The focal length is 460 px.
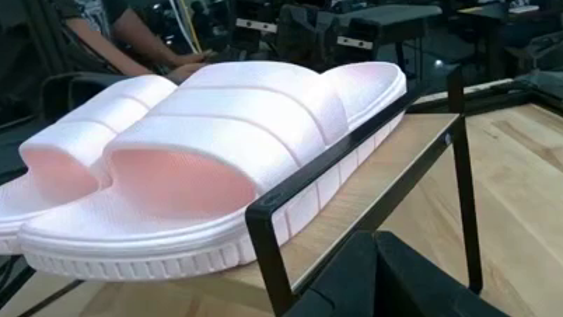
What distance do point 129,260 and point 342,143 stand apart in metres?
0.10

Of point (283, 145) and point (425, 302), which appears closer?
point (425, 302)

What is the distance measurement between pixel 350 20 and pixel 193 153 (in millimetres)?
455

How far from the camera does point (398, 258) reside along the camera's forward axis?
0.09m

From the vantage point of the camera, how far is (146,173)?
0.20m

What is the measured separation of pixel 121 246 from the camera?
0.16 meters

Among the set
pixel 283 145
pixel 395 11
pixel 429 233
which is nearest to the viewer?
pixel 283 145

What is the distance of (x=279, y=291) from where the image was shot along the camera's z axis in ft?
0.52

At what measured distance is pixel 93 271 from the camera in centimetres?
16.6

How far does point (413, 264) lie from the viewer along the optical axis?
8.1 cm

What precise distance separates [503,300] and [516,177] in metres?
0.22

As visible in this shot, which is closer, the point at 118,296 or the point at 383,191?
the point at 383,191

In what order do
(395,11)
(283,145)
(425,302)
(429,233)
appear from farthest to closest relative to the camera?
(395,11) > (429,233) > (283,145) > (425,302)

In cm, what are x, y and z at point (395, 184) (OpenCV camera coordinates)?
(5.7, 1.3, 22.0)

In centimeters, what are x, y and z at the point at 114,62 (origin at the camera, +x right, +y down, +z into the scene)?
(-27.0, -15.6, 77.7)

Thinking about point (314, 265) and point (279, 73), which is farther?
point (279, 73)

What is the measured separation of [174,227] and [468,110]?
0.68m

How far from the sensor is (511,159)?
1.800ft

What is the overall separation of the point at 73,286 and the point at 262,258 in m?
0.44

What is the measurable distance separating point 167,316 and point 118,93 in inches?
9.21

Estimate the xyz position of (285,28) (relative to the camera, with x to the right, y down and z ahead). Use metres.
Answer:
(0.006, -0.156, 0.554)

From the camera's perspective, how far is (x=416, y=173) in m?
0.24

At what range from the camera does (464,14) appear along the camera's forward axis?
109.32 inches
